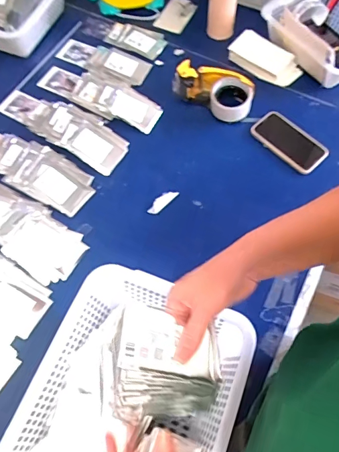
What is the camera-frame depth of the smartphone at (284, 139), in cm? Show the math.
Edge pixels: (259, 119), (319, 164)
Physical size across the line of sight ≈ 15.8 cm
Size in the image = √((319 - 259)² + (164 - 119)²) = 75 px
Focal length ≈ 400 px
Distance from the camera = focal length × physical size / size in the image = 400 × 15.8 / 75 = 84.3 cm
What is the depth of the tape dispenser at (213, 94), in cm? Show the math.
Edge pixels: (172, 81), (252, 102)
Physical size across the line of sight ≈ 17.8 cm
Size in the image = √((252 - 172)² + (102 - 81)²) = 83 px
Distance from the camera = focal length × physical size / size in the image = 400 × 17.8 / 83 = 85.8 cm
